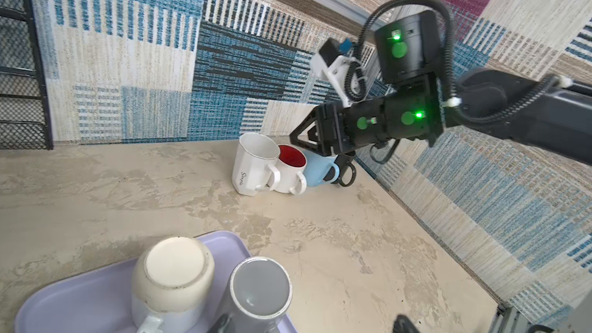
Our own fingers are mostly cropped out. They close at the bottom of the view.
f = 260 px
Estimate how far the tall grey mug at (259, 286) sits to the left or right of the gripper tips. 0.064 metres to the left
Estimate how far the cream mug at (175, 275) sits to the left or right of the gripper tips. 0.156 metres to the left
How much more must the gripper move forward for its fingers to be level with the cream mug at (175, 275)? 0.155 metres
